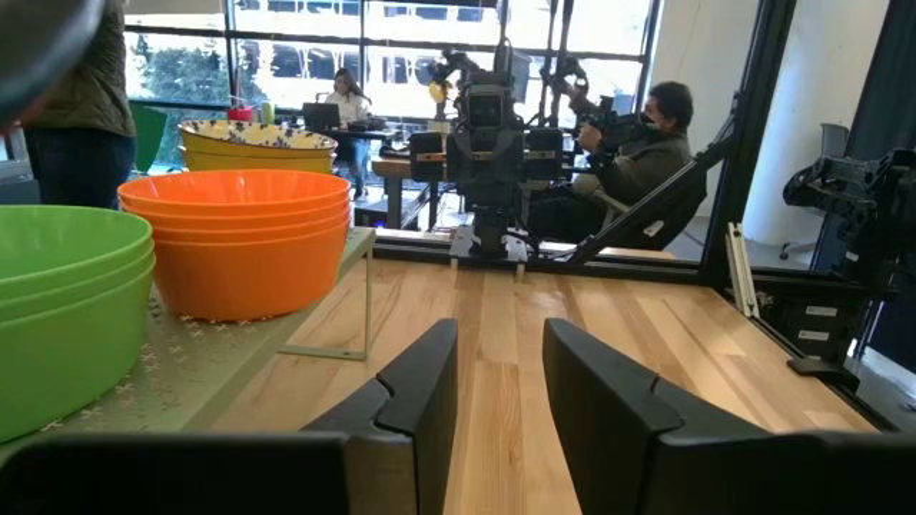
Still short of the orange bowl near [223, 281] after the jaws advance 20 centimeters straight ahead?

no

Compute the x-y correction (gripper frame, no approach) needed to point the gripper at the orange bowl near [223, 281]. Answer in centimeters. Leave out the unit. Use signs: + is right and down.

-12.6, 3.0

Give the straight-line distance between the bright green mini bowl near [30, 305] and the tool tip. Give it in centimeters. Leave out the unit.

14.1

